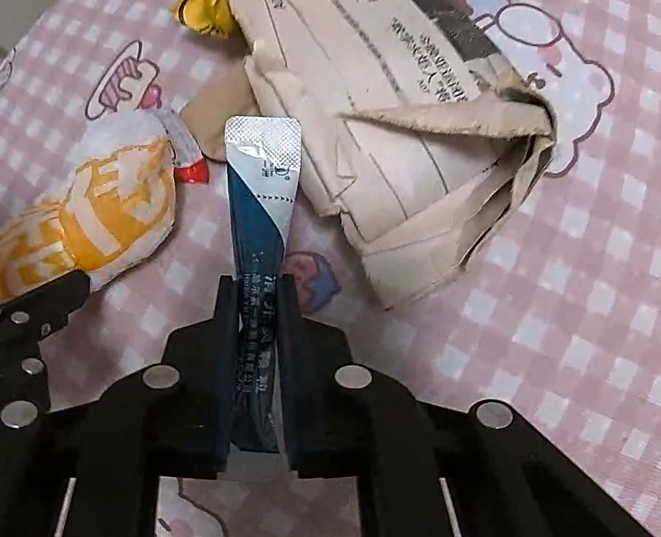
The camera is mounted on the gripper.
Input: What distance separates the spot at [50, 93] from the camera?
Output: 0.235 meters
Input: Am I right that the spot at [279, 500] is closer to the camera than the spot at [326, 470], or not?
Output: no
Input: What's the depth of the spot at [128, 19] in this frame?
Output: 0.231 meters
